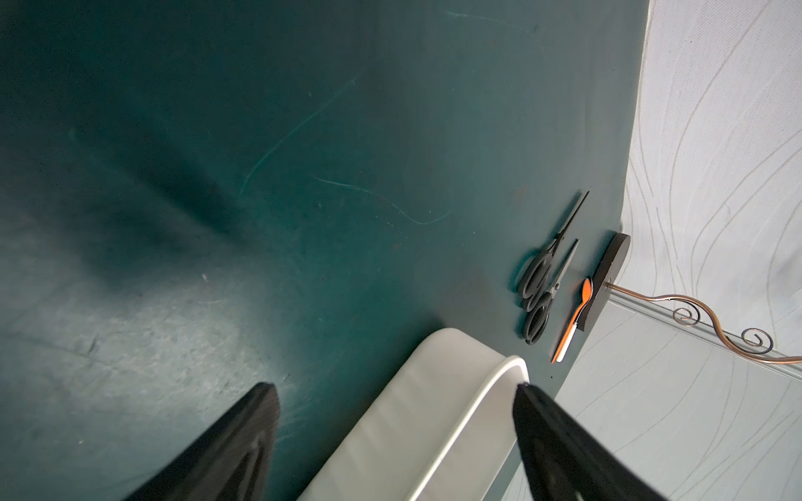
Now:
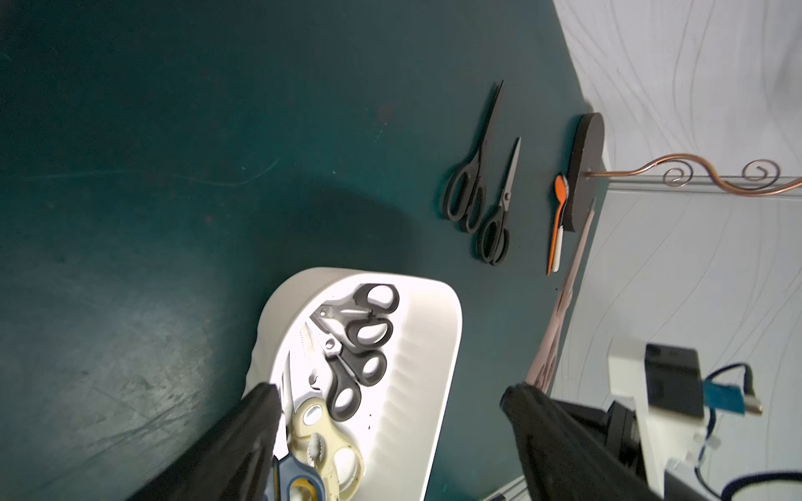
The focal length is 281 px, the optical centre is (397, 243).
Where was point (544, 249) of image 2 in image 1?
[556, 338]
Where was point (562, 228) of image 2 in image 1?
[575, 325]
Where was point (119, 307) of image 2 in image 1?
[313, 305]
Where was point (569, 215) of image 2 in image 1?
[585, 316]
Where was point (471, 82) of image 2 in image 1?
[569, 186]
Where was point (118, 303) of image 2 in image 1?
[314, 301]
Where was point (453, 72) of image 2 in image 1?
[563, 175]
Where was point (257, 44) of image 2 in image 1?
[476, 119]
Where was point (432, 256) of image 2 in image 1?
[496, 323]
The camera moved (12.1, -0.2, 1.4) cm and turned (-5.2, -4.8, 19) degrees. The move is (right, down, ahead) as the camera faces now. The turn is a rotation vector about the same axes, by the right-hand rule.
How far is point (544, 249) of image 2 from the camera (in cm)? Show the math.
In image 1: (556, 338)
Lens distortion: small
Corrected for the turn = (556, 338) rotated by (5.2, 4.8, -19) degrees = (605, 253)
Parallax in x = 605 − 544 = 61 px
Pixels from centre = 605 − 397 = 208 px
Depth = (focal length × move right − pixels from centre × move ahead) ÷ parallax = (281 × 12.1 − 208 × 1.4) ÷ 61 = (3400.1 − 291.2) ÷ 61 = 3108.9 ÷ 61 = 51.0 cm
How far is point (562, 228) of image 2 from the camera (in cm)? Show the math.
In image 1: (575, 325)
Lens distortion: small
Corrected for the turn = (575, 325) rotated by (5.2, 4.8, -19) degrees = (621, 234)
Parallax in x = 621 − 562 = 59 px
Pixels from centre = 621 − 397 = 224 px
Depth = (focal length × move right − pixels from centre × move ahead) ÷ parallax = (281 × 12.1 − 224 × 1.4) ÷ 59 = (3400.1 − 313.6) ÷ 59 = 3086.5 ÷ 59 = 52.3 cm
